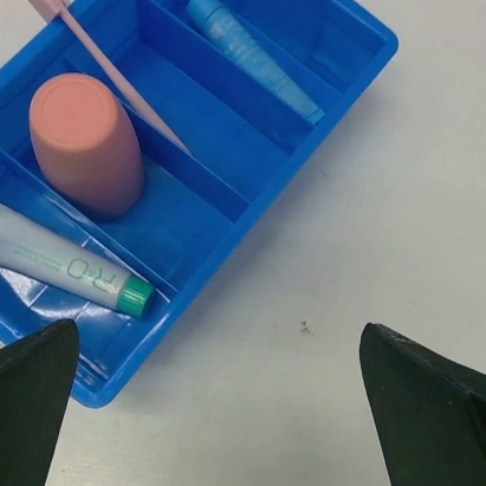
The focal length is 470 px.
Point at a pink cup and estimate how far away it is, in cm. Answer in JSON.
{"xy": [85, 147], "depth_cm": 28.1}
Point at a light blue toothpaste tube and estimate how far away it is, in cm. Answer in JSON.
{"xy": [209, 14], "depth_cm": 39.3}
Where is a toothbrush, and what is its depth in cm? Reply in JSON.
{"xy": [52, 8], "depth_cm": 30.7}
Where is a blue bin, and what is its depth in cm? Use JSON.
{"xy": [248, 141], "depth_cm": 40.6}
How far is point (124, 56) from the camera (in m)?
0.406
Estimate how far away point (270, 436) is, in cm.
36.7
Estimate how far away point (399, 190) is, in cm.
42.0
